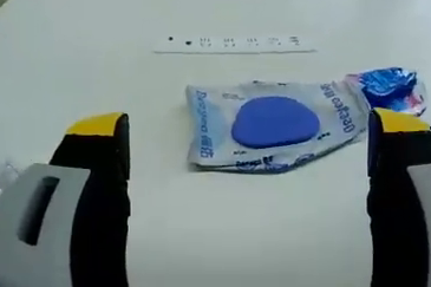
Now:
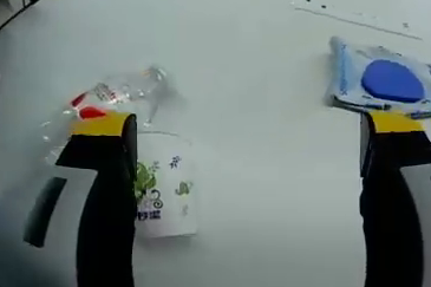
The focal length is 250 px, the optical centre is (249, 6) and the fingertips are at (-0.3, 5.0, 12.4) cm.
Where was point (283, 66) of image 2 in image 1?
[138, 131]
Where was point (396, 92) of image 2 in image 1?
[279, 136]
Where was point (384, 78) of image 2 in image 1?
[262, 121]
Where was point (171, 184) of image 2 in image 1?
out of view
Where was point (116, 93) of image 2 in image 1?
out of view
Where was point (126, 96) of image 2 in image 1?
out of view
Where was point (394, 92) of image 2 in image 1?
[278, 136]
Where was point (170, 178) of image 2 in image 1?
out of view
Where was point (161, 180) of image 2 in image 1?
out of view
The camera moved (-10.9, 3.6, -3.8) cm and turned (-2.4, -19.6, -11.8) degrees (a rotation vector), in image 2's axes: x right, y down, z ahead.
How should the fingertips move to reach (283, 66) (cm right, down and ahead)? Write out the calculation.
Same point in image 1: (138, 131)
Lens distortion: too large to triangulate
Depth: about 32.2 cm
Right of the camera: about 4.6 cm
Down from the camera: about 8.0 cm
From the fingertips = (right, down, depth) - fingertips = (4.6, 8.0, 32.2) - (-0.3, 5.0, 12.4) = (4.9, 3.0, 19.8) cm
Between the fingers? no
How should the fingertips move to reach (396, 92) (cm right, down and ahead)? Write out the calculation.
Same point in image 1: (279, 136)
Lens distortion: too large to triangulate
Depth: about 28.2 cm
Right of the camera: about 20.0 cm
Down from the camera: about 11.8 cm
From the fingertips = (right, down, depth) - fingertips = (20.0, 11.8, 28.2) - (-0.3, 5.0, 12.4) = (20.3, 6.8, 15.8) cm
Between the fingers? no
